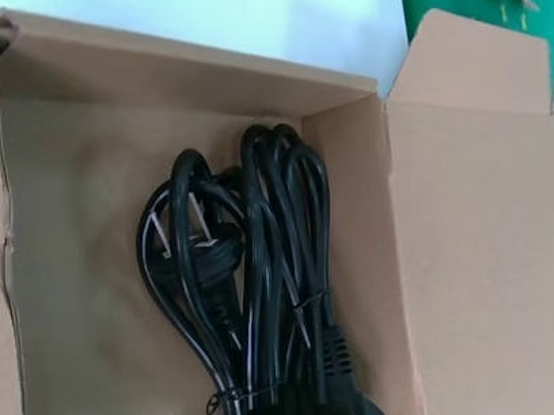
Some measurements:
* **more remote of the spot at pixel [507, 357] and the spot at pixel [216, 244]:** The spot at pixel [507, 357].
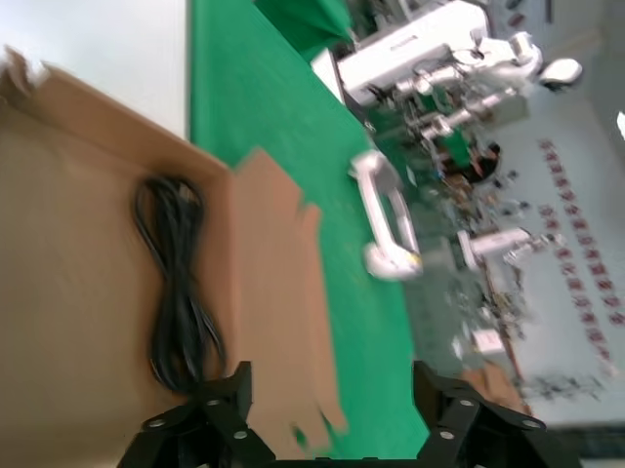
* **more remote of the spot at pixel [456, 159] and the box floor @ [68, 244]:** The spot at pixel [456, 159].
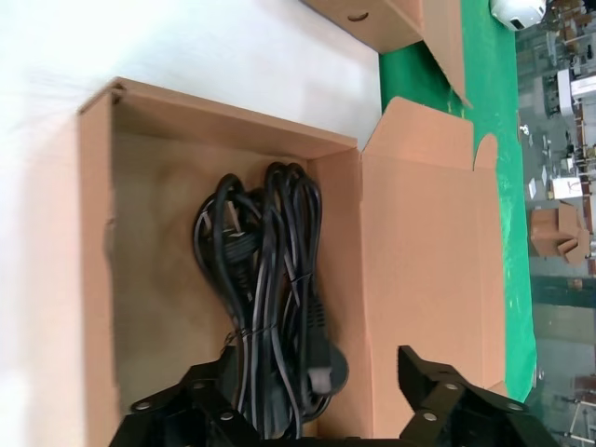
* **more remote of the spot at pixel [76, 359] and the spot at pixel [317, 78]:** The spot at pixel [317, 78].
